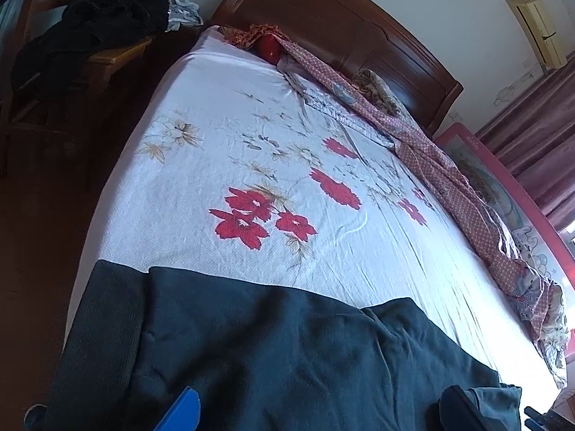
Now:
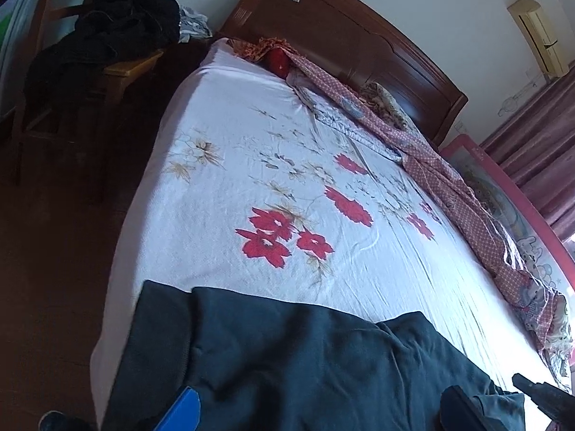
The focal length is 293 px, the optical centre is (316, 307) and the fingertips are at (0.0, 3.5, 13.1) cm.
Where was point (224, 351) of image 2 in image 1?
[180, 337]
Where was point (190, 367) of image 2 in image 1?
[141, 354]
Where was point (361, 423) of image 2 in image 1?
[340, 418]
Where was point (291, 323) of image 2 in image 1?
[262, 307]
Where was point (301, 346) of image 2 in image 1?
[272, 332]
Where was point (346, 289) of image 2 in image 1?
[329, 273]
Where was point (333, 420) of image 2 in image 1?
[307, 415]
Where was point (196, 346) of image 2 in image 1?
[148, 331]
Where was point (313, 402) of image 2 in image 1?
[283, 395]
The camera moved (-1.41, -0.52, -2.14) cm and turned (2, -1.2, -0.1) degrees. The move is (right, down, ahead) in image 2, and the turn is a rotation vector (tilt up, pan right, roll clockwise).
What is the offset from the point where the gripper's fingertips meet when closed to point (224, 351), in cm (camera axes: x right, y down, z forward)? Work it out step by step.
Same point in image 1: (180, 337)
Lens distortion: too large to triangulate
Depth ~ 15.6 cm
Right of the camera ~ -5.2 cm
Down from the camera ~ 2.4 cm
Offset = (right, down, depth) - fingertips = (-5.2, 2.4, 15.6) - (0.0, 3.5, 13.1) = (-5.2, -1.1, 2.5) cm
If I closed now, would that point be between the fingertips? no
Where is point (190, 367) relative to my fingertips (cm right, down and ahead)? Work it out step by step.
Same point in image 1: (141, 354)
Lens distortion: too large to triangulate
Depth ~ 13.6 cm
Right of the camera ~ -6.3 cm
Down from the camera ~ 3.0 cm
Offset = (right, down, depth) - fingertips = (-6.3, 3.0, 13.6) - (0.0, 3.5, 13.1) = (-6.3, -0.5, 0.5) cm
If I closed now, would that point be between the fingertips? no
